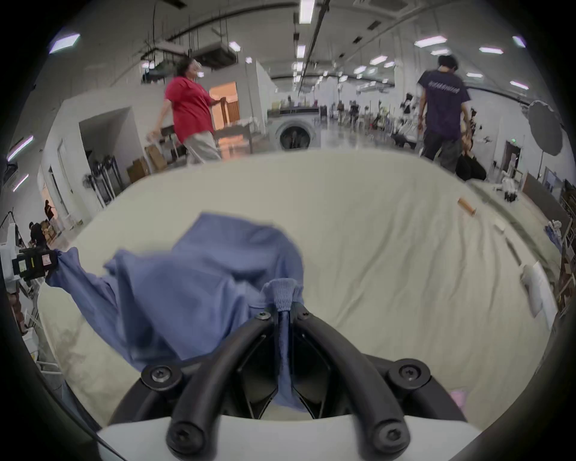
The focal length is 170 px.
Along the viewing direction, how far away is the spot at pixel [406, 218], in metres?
Roughly 0.327 m

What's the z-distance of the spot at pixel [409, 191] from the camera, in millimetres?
Roughly 418 mm

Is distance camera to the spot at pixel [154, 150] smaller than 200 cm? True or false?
False

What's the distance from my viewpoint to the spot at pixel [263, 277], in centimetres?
Roughly 17.8 cm

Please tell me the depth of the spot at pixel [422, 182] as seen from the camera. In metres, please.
Roughly 0.476 m

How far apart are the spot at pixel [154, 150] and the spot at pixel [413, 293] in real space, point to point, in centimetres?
Roughly 629.3 cm

